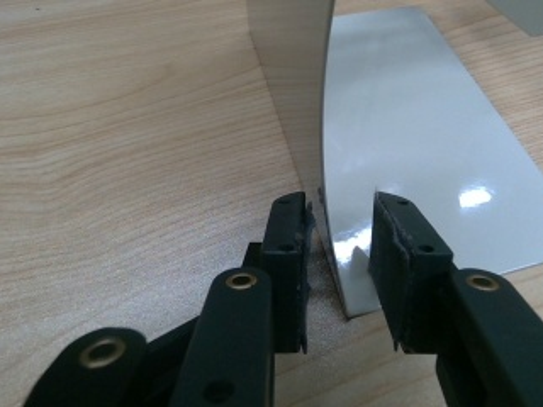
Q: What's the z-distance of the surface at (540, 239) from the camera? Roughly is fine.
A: 0.11 meters.
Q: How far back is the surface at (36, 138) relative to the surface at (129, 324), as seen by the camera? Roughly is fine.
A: 0.04 meters.
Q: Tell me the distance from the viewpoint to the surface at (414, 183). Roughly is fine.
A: 0.12 meters.
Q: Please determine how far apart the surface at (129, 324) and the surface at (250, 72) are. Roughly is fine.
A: 0.11 meters.
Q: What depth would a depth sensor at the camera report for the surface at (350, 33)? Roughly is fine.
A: 0.17 meters.
